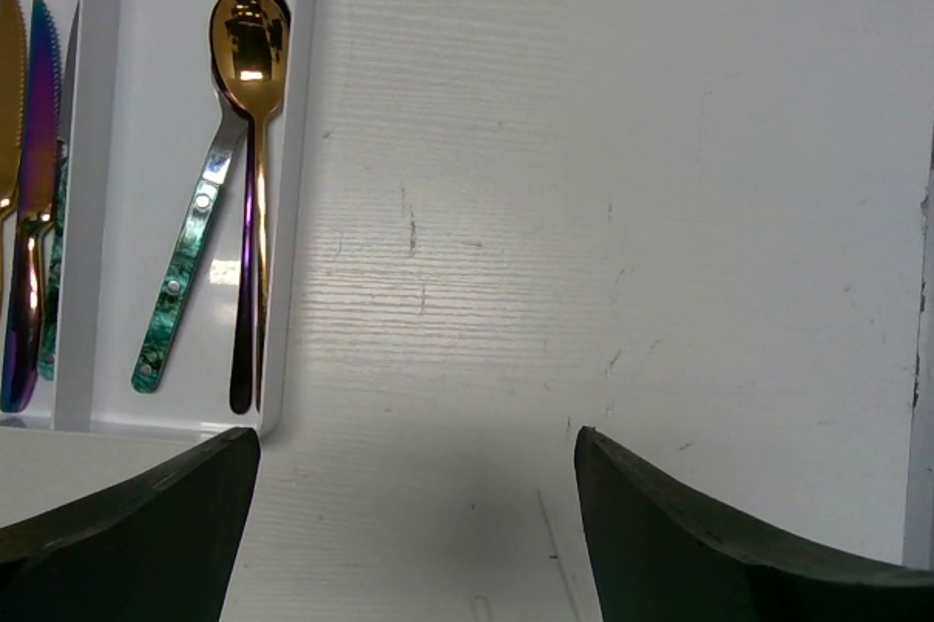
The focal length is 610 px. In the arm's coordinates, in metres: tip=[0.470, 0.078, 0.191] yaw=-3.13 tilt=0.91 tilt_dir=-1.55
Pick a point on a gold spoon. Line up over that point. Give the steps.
Gold spoon: at (249, 28)
Going straight down, the gripper lands at: (431, 415)
Offset right in the image: about -0.089 m
Offset up in the image: about 0.187 m
Image right, in the arm's axes = (cos(yaw), sin(yaw)) = (cos(-3.13), sin(-3.13)) = (-1.000, -0.012)
Image up, in the arm's axes = (-sin(yaw), cos(yaw)) = (0.012, -1.000)
Move = offset right * image right + offset up * image up = -0.089 * (-1.000, -0.012) + 0.187 * (0.012, -1.000) = (0.091, -0.186) m
New position = tip + move = (0.470, 0.078) + (0.091, -0.186) = (0.561, -0.108) m
Length of the move = sqrt(0.091^2 + (-0.186)^2) = 0.207 m
Lined up before moving (within 0.02 m)? 0.207 >= 0.02, so no
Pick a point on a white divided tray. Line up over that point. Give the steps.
White divided tray: at (147, 110)
Going straight down, the gripper lands at: (431, 415)
Offset right in the image: about -0.150 m
Offset up in the image: about 0.159 m
Image right, in the arm's axes = (cos(yaw), sin(yaw)) = (cos(-3.13), sin(-3.13)) = (-1.000, -0.012)
Image up, in the arm's axes = (-sin(yaw), cos(yaw)) = (0.012, -1.000)
Move = offset right * image right + offset up * image up = -0.150 * (-1.000, -0.012) + 0.159 * (0.012, -1.000) = (0.152, -0.157) m
New position = tip + move = (0.470, 0.078) + (0.152, -0.157) = (0.622, -0.079) m
Length of the move = sqrt(0.152^2 + (-0.157)^2) = 0.219 m
Lined up before moving (within 0.02 m)? 0.219 >= 0.02, so no
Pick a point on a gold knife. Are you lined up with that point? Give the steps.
Gold knife: at (5, 98)
Going straight down, the gripper lands at: (431, 415)
Offset right in the image: about -0.221 m
Offset up in the image: about 0.163 m
Image right, in the arm's axes = (cos(yaw), sin(yaw)) = (cos(-3.13), sin(-3.13)) = (-1.000, -0.012)
Image up, in the arm's axes = (-sin(yaw), cos(yaw)) = (0.012, -1.000)
Move = offset right * image right + offset up * image up = -0.221 * (-1.000, -0.012) + 0.163 * (0.012, -1.000) = (0.223, -0.160) m
New position = tip + move = (0.470, 0.078) + (0.223, -0.160) = (0.693, -0.082) m
Length of the move = sqrt(0.223^2 + (-0.160)^2) = 0.274 m
Lined up (within 0.02 m)? 0.274 >= 0.02, so no
